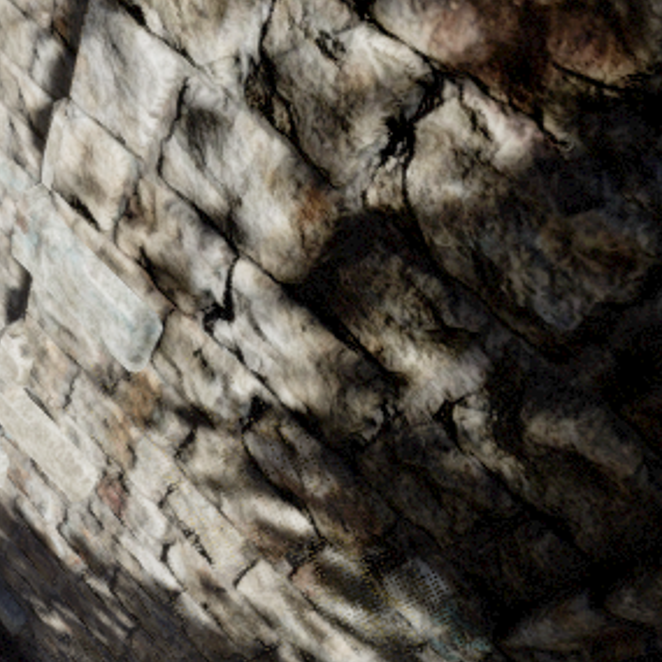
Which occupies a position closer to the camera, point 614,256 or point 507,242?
point 614,256

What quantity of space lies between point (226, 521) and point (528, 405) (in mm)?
1569

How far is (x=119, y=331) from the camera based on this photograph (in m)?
2.57

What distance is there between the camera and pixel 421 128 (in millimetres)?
1512

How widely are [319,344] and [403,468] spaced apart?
41 cm

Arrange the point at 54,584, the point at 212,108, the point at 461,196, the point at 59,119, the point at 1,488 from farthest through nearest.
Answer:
the point at 54,584
the point at 1,488
the point at 59,119
the point at 212,108
the point at 461,196

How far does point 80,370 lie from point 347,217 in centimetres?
172

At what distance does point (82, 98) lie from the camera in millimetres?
2039

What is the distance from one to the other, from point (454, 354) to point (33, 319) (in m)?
1.93

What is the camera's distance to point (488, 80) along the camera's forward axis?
4.50ft

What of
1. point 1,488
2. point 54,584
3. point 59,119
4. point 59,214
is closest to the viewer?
point 59,119

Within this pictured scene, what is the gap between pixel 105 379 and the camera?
2.95 meters

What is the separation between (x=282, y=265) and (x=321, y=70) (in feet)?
1.96

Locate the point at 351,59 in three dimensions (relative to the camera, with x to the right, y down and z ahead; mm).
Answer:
(45, -571, 1493)

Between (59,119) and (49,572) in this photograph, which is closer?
(59,119)

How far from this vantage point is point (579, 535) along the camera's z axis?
198cm

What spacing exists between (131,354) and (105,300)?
22 cm

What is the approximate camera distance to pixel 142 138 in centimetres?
200

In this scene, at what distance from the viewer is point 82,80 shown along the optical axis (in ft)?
6.53

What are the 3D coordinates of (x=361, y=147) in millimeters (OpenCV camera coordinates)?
(66, -412, 1621)

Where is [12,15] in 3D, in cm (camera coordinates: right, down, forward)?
(-189, -186, 396)

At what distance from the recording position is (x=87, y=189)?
7.51 ft

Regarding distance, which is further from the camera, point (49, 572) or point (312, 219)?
point (49, 572)
